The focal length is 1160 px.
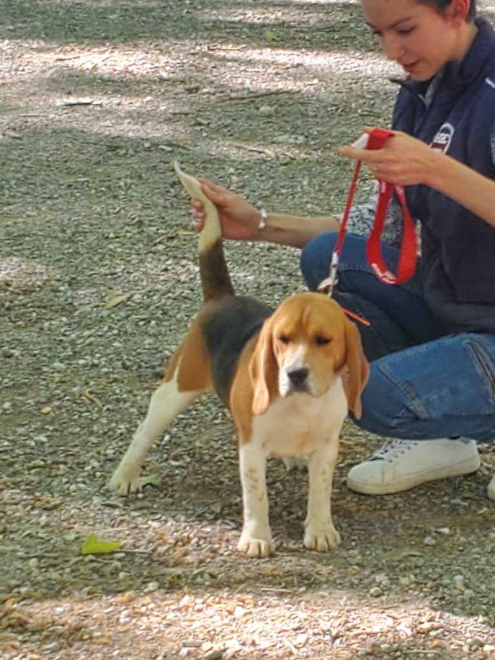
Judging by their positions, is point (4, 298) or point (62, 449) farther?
point (4, 298)

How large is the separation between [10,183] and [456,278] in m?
3.92

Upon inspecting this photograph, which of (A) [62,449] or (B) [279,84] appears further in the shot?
(B) [279,84]

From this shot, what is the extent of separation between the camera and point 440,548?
3605 mm

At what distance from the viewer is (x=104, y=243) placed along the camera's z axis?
20.4 ft

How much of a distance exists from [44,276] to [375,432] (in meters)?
2.51

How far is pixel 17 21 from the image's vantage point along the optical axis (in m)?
10.1

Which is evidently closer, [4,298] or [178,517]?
[178,517]

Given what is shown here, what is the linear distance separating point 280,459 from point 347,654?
3.87ft

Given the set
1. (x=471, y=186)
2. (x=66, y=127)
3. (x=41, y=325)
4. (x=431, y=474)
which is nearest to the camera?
(x=471, y=186)

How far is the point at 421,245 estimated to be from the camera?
4.18 m

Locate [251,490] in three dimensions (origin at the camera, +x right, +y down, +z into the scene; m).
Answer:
(0.01, 0.48, 3.46)

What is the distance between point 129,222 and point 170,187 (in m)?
0.58

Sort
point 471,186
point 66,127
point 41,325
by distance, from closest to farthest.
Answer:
point 471,186, point 41,325, point 66,127

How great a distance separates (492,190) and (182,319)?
2.24m

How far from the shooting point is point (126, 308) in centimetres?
545

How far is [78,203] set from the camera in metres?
6.74

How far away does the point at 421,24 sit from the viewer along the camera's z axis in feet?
11.6

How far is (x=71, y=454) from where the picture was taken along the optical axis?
418 cm

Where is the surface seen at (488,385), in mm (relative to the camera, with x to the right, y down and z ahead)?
(763, 175, 3660)

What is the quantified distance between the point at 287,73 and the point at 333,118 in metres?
1.00

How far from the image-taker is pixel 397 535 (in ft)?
12.1

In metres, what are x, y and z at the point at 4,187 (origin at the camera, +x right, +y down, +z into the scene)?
(-1.47, -0.86, 6.96)
